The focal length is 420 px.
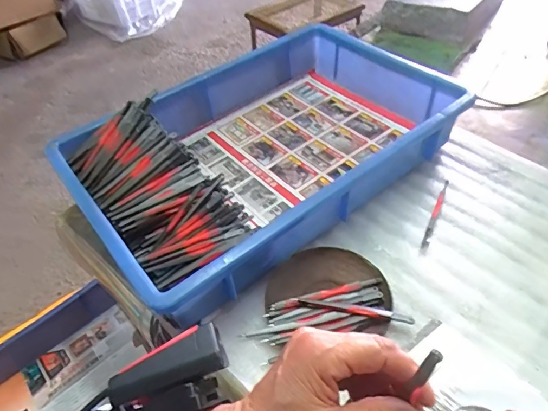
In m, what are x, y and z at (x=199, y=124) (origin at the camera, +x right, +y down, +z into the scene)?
(-0.104, -0.113, 0.593)

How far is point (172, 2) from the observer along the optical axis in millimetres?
2142

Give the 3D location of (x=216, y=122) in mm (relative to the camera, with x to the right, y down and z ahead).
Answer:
(-83, -120, 609)

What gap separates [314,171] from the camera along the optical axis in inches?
20.82

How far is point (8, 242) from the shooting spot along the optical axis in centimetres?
118.3

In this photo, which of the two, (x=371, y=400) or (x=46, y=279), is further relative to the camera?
(x=46, y=279)

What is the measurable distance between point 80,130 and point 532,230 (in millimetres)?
518

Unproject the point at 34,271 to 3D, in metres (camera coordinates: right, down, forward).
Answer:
(-0.641, 0.176, 1.137)

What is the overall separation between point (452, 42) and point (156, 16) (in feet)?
5.60

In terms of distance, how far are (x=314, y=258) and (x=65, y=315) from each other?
18.07 inches

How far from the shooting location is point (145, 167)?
44.7 cm

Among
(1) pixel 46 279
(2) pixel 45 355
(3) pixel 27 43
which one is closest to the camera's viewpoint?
(2) pixel 45 355

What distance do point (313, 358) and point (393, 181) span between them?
303 mm

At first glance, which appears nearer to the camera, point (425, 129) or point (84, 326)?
point (425, 129)

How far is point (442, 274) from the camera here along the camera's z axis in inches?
16.48

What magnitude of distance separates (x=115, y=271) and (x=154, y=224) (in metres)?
0.09

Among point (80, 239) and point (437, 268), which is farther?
point (80, 239)

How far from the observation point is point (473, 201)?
47.6 cm

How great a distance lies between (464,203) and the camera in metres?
0.47

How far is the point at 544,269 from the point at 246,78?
43.4 cm

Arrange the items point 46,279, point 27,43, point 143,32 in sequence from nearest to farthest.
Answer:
point 46,279 → point 27,43 → point 143,32

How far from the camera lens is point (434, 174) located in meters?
0.51

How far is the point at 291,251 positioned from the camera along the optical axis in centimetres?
43.4
